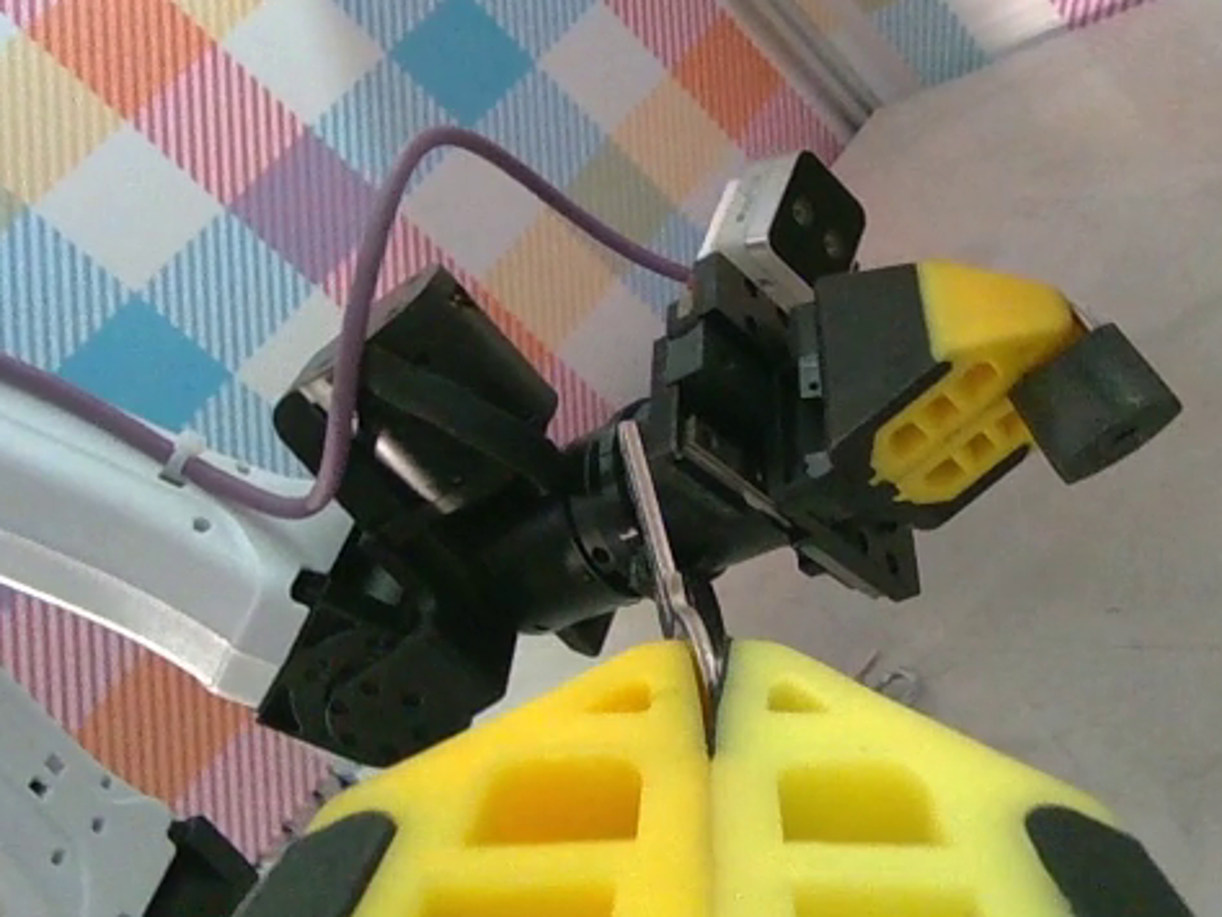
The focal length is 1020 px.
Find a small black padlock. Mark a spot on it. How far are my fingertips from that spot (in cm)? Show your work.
Where the fingertips would meet: at (706, 701), depth ~ 9.3 cm
Small black padlock: at (1091, 401), depth ~ 23.7 cm
Forward = object depth - fingertip depth = 23.7 - 9.3 = 14.4 cm
Right of the fingertips ~ 9.2 cm
Down from the fingertips ~ -1.6 cm
Distance = sqrt(forward**2 + right**2 + down**2) = sqrt(14.4**2 + 9.2**2 + (-1.6)**2) = 17.2 cm
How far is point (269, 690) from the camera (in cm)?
32.2
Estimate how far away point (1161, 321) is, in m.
0.43
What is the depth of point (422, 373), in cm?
28.8
